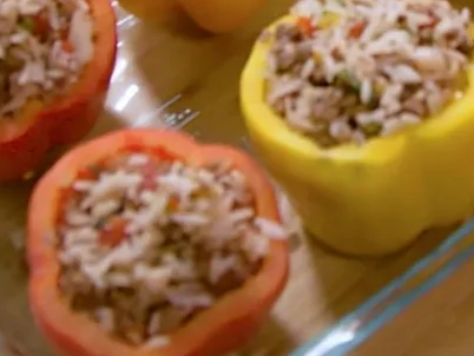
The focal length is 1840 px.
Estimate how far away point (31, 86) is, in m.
0.641
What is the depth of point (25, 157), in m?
0.648
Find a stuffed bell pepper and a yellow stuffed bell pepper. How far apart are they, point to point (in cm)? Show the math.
Stuffed bell pepper: pixel (375, 116), depth ≈ 61.2 cm
Yellow stuffed bell pepper: pixel (382, 165), depth ≈ 60.6 cm
Offset across the image ≈ 1.6 cm
Depth offset = 61.2 − 60.6 = 0.6 cm
Straight-line distance = √(offset across the image² + depth offset²) = √(1.6² + 0.6²) = 1.7 cm
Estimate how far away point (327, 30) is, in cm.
63.9
